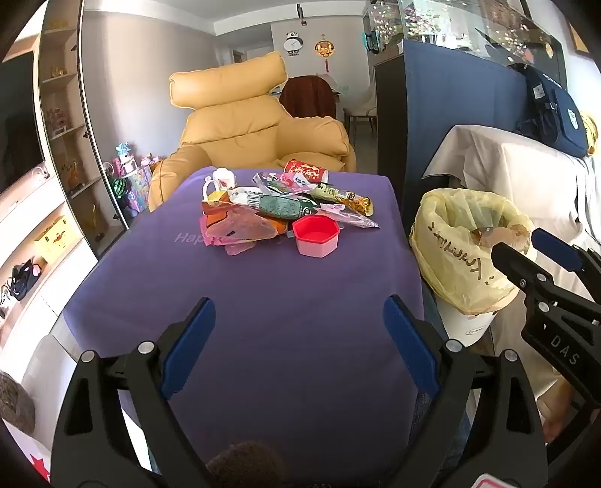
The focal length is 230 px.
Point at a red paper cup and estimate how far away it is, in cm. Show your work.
Pixel: (305, 170)
Opposite edges: (286, 165), (327, 178)
Size in the image = √((327 - 286)² + (178 - 165)²) = 43 px
Real size ≈ 9.3 cm
Depth = focal length × real size / size in the image = 230 × 9.3 / 43 = 49.7 cm
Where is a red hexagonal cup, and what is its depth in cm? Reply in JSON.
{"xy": [316, 236], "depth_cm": 33.7}
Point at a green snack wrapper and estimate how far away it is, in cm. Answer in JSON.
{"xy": [286, 207], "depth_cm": 35.0}
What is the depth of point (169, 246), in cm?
37.9
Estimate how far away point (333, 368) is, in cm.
19.8
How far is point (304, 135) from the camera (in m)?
0.81
